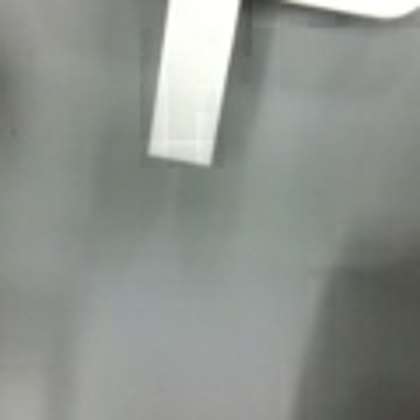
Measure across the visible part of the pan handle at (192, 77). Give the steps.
True size ≈ 1.9 cm
Edges: (157, 72), (223, 83)
Size in the image = √((223 - 157)² + (83 - 72)²) = 67 px
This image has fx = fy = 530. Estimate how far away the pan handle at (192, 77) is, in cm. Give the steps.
Depth = focal length × true size / size in the image = 530 × 1.9 / 67 = 15.0 cm
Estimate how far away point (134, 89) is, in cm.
22.7
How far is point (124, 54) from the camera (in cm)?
22.2
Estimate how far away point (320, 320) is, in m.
0.262
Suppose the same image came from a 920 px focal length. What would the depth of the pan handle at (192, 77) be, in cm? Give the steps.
Depth = focal length × true size / size in the image = 920 × 1.9 / 67 = 26.1 cm
